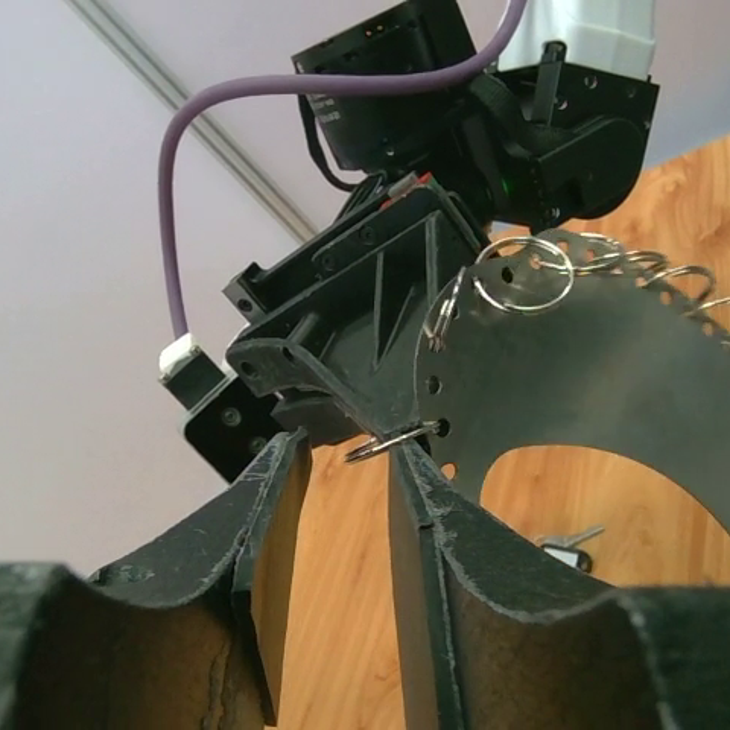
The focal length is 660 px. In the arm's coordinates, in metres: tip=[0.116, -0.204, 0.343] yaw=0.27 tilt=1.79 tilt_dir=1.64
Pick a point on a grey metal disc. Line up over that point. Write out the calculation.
Grey metal disc: at (510, 380)
Going straight down, the gripper lands: below the image
Offset right in the image ~ 0.032 m
Offset up in the image ~ 0.025 m
Image right, in the arm's axes = (cos(yaw), sin(yaw)) = (cos(0.27), sin(0.27)) = (0.964, 0.267)
Image up, in the arm's axes = (-sin(yaw), cos(yaw)) = (-0.267, 0.964)
Move = offset right * image right + offset up * image up = 0.032 * (0.964, 0.267) + 0.025 * (-0.267, 0.964) = (0.024, 0.033) m
Goal = tip + move = (0.116, -0.204) + (0.024, 0.033) = (0.140, -0.171) m
Distance to move = sqrt(0.024**2 + 0.033**2) = 0.041 m
Lined up to begin with (within 0.02 m)? 0.041 >= 0.02, so no
